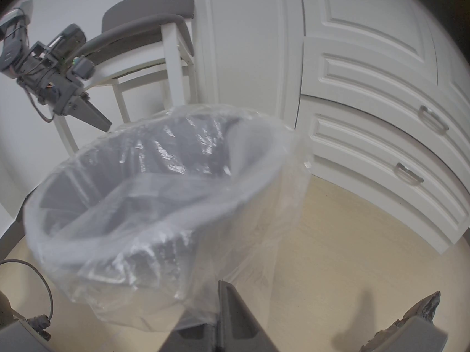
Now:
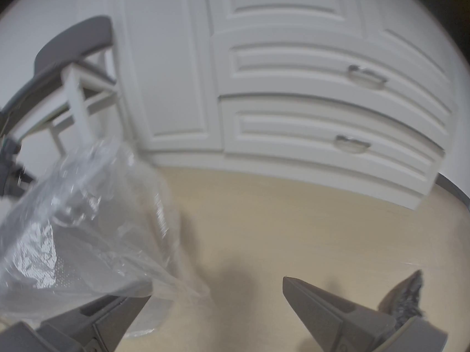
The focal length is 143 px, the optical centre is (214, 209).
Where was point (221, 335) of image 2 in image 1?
[275, 315]
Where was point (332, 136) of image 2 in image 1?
[394, 162]
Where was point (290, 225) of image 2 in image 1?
[343, 232]
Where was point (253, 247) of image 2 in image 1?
[311, 243]
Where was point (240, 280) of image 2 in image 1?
[297, 269]
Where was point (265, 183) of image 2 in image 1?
[323, 187]
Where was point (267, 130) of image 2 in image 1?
[339, 138]
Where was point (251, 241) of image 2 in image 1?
[309, 237]
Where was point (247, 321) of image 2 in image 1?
[298, 306]
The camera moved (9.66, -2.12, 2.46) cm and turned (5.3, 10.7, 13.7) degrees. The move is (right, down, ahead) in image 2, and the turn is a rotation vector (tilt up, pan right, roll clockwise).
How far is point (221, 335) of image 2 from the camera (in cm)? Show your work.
In image 1: (275, 315)
Lens distortion: too large to triangulate
Estimated depth ≈ 17.5 cm
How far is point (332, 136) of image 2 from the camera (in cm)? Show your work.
In image 1: (394, 162)
Lens distortion: too large to triangulate
Estimated depth ≈ 29.6 cm
